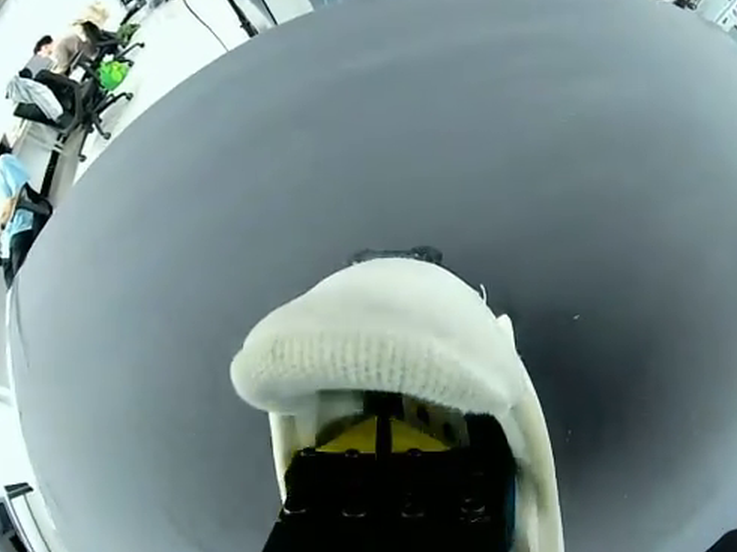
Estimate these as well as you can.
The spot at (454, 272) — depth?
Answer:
15.3 cm.
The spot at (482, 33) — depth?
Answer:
18.7 cm.
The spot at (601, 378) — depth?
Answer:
12.4 cm.
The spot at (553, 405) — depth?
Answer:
12.8 cm.
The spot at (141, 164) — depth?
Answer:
23.9 cm.
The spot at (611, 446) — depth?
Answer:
11.3 cm.
